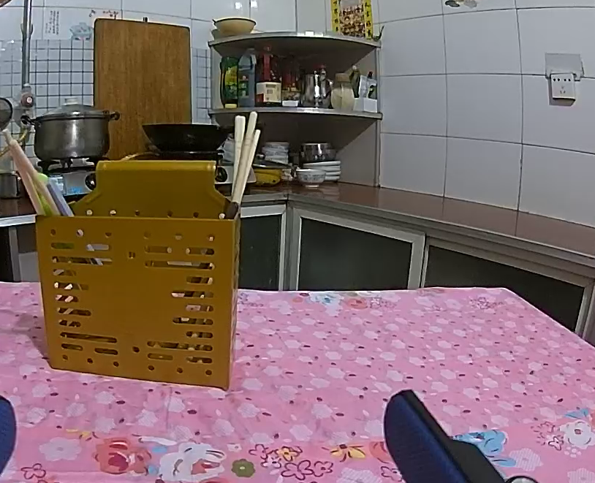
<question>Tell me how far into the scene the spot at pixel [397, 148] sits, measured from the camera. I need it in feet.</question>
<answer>6.2 feet</answer>
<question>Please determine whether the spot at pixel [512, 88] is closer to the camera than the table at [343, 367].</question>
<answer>nope</answer>
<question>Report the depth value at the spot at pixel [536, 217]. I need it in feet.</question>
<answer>4.5 feet</answer>
